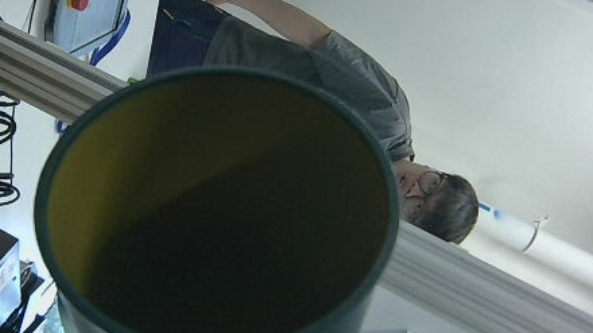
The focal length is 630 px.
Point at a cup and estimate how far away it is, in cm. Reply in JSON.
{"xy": [217, 204], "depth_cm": 18.0}
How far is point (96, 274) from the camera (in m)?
0.170
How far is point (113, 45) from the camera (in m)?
1.151
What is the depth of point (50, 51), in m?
0.587
